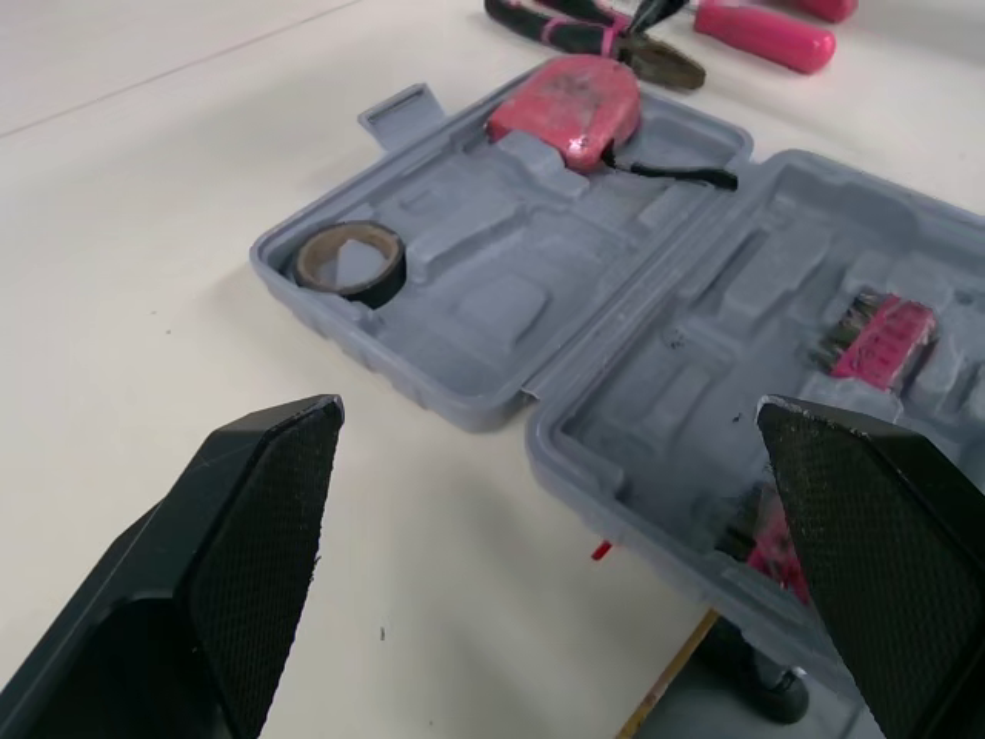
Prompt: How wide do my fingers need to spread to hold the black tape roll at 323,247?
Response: 1.7 in

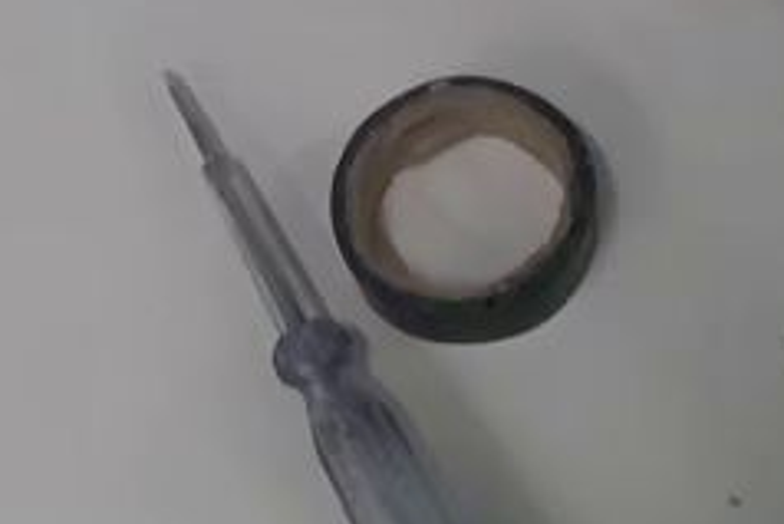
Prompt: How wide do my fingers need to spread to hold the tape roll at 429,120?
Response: 1.6 in

